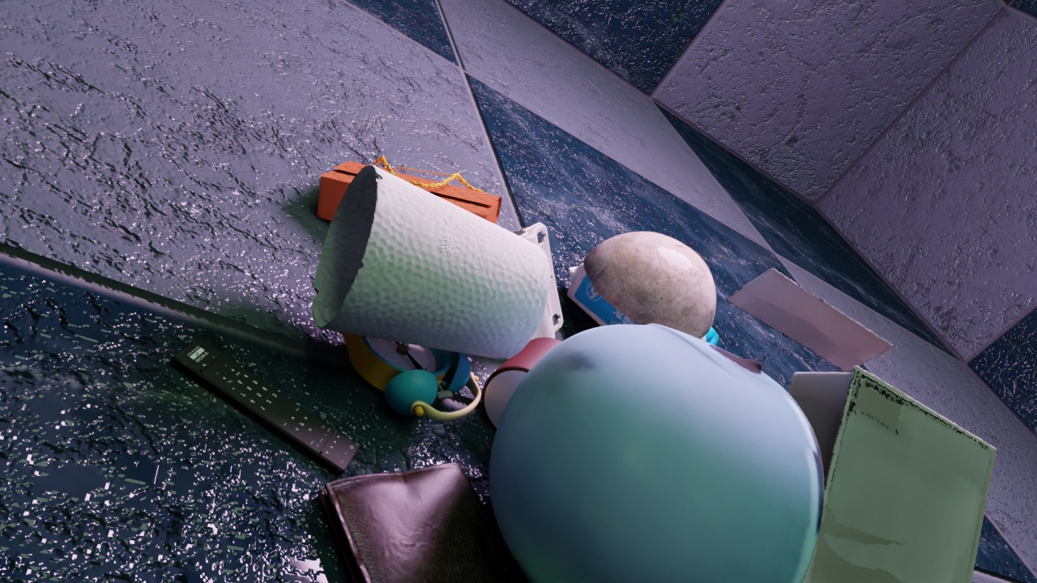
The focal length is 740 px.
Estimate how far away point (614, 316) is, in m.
0.945
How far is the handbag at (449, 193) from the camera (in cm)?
79.0
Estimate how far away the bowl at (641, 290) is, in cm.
92.7
